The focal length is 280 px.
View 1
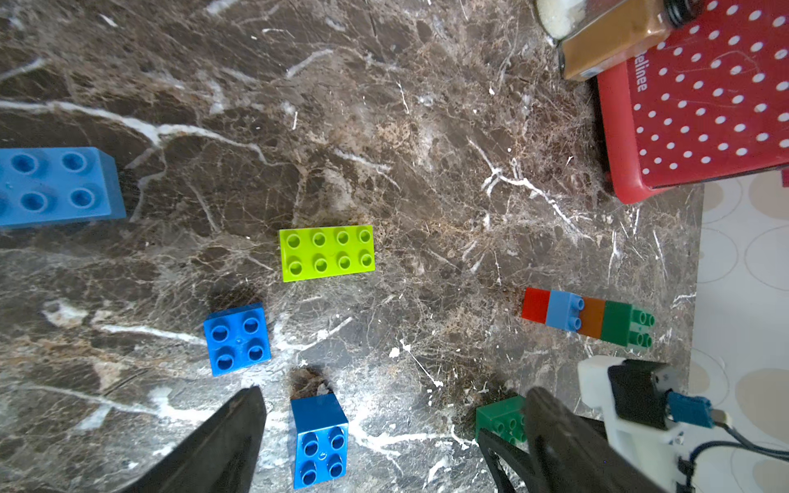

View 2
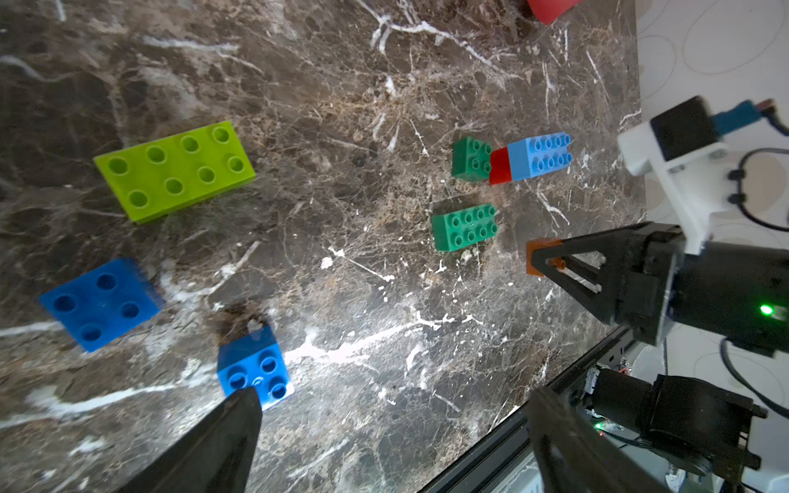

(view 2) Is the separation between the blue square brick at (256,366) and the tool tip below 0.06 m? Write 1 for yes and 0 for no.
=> 0
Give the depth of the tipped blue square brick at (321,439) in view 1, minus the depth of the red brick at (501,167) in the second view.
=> -0.105 m.
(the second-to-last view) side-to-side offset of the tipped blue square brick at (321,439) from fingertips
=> 0.042 m to the left.
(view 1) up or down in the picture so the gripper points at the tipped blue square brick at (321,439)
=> Down.
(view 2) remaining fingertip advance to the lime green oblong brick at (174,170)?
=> Roughly 0.085 m.
